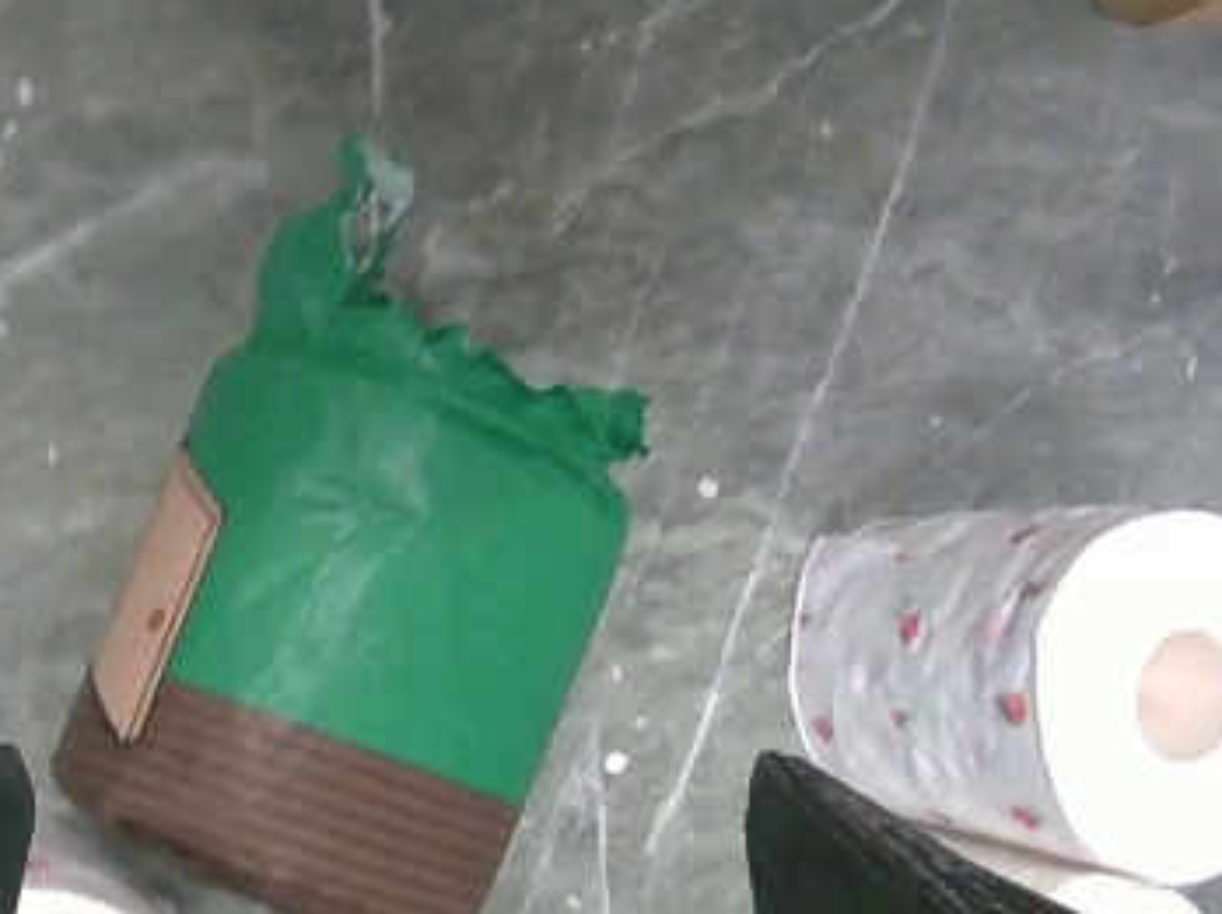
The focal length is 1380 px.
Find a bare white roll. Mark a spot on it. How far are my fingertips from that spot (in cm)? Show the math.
Where the fingertips would meet: at (448, 791), depth ≈ 14.9 cm
Bare white roll: at (1059, 681), depth ≈ 36.1 cm
Ahead = object depth - fingertip depth = 36.1 - 14.9 = 21.2 cm
Right of the fingertips ≈ 16.3 cm
Down from the fingertips ≈ -0.2 cm
Distance = sqrt(ahead^2 + right^2 + down^2) = sqrt(21.2^2 + 16.3^2 + (-0.2)^2) = 26.7 cm
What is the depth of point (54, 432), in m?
0.375
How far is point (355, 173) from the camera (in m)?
0.345
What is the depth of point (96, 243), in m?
0.377
